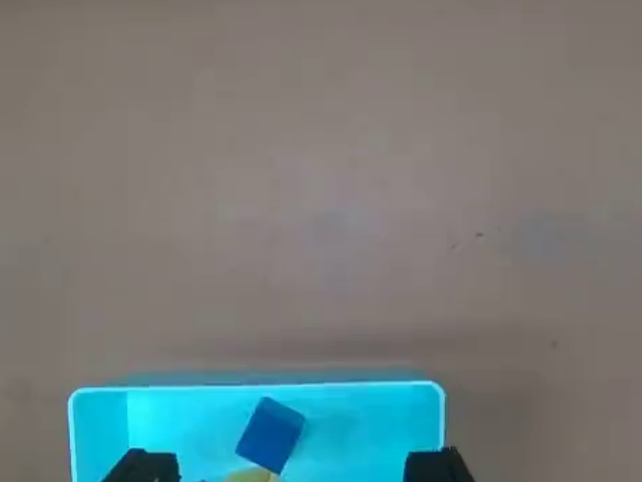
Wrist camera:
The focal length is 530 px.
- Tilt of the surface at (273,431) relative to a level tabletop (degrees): 9
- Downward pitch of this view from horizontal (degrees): 88
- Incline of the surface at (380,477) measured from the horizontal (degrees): 1
